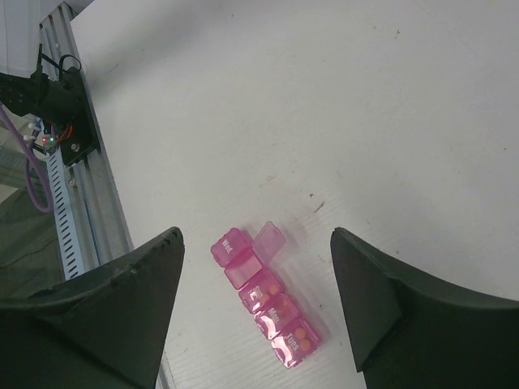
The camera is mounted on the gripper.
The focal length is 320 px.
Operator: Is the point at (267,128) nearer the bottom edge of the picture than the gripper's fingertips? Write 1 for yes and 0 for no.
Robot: 0
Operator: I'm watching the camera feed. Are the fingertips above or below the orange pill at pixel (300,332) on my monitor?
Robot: above
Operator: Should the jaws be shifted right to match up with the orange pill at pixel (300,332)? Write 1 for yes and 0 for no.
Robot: 1
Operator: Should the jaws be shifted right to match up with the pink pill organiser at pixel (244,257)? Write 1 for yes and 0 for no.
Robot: 0
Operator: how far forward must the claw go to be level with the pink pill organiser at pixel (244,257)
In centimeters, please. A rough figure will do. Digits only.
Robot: 8
